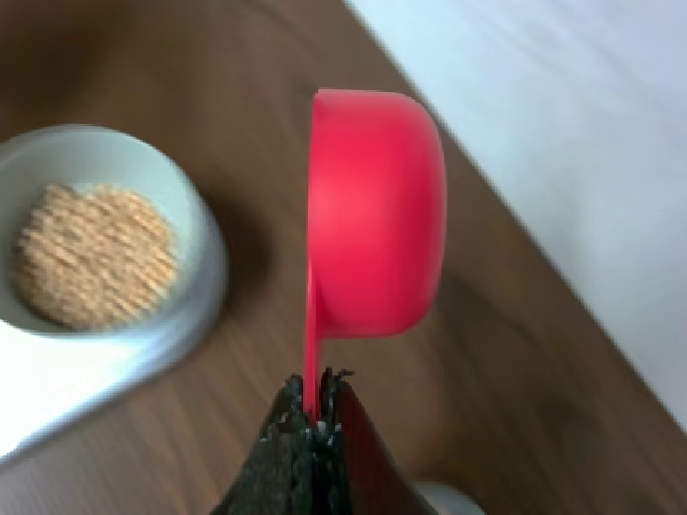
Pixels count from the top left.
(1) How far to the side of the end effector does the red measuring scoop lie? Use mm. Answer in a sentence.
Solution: Compared with the fingertips, the red measuring scoop sits off to the side by 15 millimetres right.
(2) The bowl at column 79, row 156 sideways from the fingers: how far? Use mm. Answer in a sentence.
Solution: The left-right offset of the bowl with respect to the end effector is 133 millimetres left.
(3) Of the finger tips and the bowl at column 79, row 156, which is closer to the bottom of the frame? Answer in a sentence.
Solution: The finger tips are nearer the bottom of the frame than the bowl at column 79, row 156.
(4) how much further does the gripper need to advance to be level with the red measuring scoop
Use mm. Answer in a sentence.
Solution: The axial distance from the jaws to the red measuring scoop is 19 millimetres.
